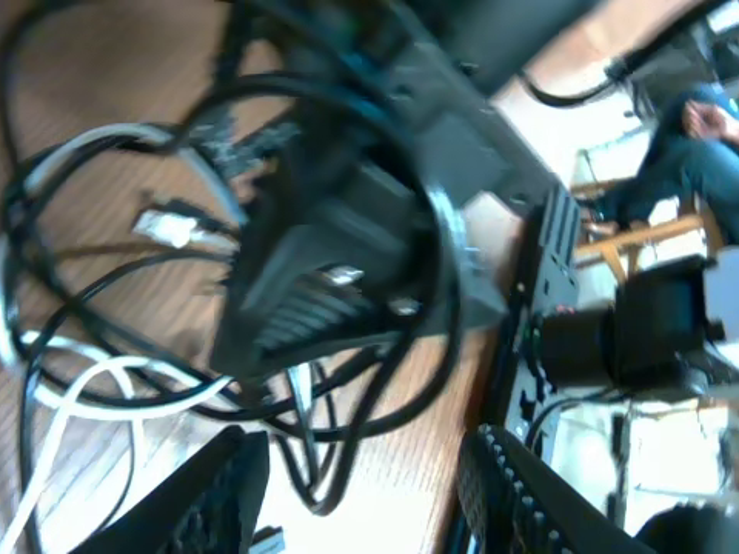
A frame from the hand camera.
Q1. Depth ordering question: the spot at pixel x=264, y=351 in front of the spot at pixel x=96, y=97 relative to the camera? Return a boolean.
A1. True

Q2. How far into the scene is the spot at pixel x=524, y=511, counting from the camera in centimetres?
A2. I'd estimate 7.0 cm.

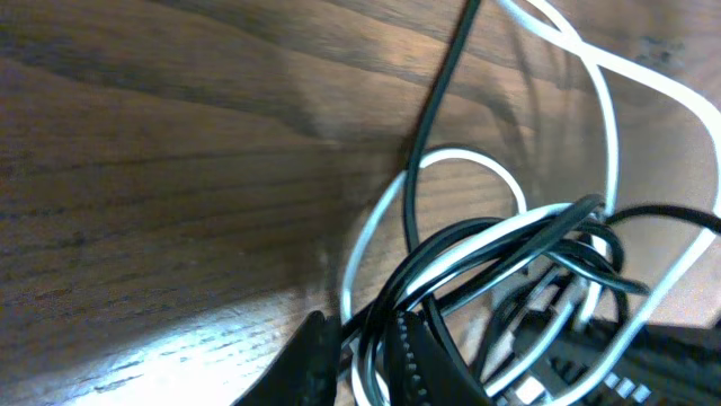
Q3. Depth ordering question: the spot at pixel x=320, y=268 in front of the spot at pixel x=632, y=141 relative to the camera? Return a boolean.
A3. True

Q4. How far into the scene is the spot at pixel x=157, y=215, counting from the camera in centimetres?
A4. I'd estimate 8.1 cm.

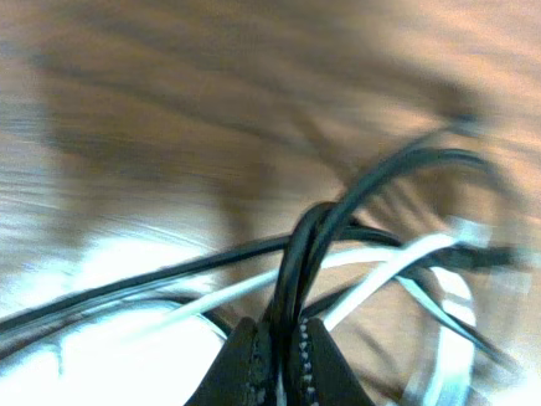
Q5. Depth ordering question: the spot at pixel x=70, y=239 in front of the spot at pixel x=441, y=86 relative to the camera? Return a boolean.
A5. True

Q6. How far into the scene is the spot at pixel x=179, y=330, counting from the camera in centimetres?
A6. I'd estimate 14.1 cm.

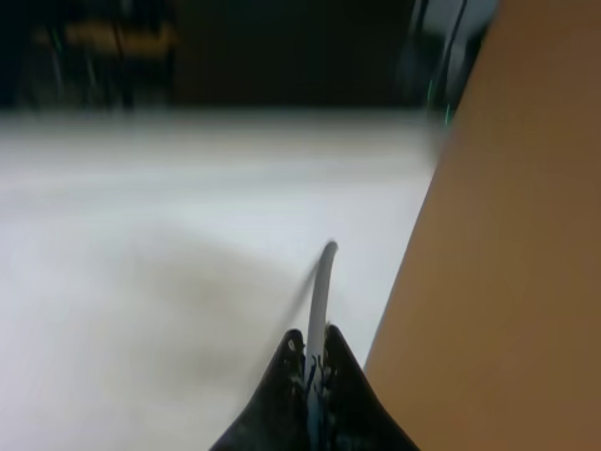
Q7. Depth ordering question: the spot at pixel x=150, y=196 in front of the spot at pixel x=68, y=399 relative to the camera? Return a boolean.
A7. True

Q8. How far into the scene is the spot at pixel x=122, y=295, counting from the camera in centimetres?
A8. I'd estimate 29.4 cm.

